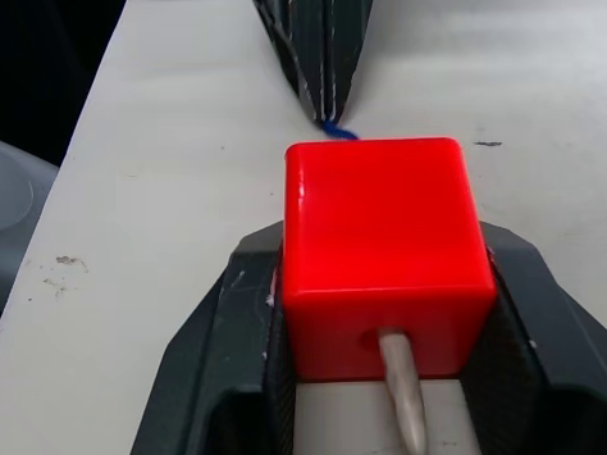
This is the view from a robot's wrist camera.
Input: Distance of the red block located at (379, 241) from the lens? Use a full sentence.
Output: The depth of the red block located at (379, 241) is 72mm.
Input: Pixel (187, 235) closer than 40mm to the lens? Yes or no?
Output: No
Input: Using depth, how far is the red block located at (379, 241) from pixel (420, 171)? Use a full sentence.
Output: Pixel (420, 171) lies at a distance from the red block located at (379, 241) of about 15mm.
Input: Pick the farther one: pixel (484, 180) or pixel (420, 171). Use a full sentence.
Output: When pixel (484, 180) and pixel (420, 171) are compared by camera distance, the farther is pixel (484, 180).
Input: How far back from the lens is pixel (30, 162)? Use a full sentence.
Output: Along the camera's viewing axis, pixel (30, 162) is 317mm out.
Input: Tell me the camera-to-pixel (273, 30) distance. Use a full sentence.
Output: Measured from the camera, pixel (273, 30) is 114mm away.
